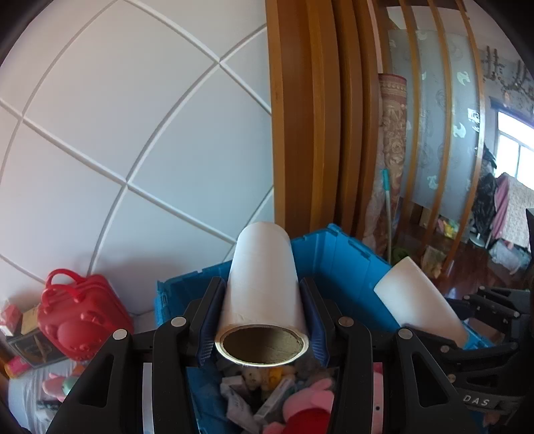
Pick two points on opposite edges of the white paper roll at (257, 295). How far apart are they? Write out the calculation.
Real span ≈ 4.1 cm
Edge pixels: (223, 301), (299, 288)
Span in pixels = √((299 - 223)² + (301 - 288)²) = 77 px
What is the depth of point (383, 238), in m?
1.07
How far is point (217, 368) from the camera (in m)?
0.40
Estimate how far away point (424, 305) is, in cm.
11.4
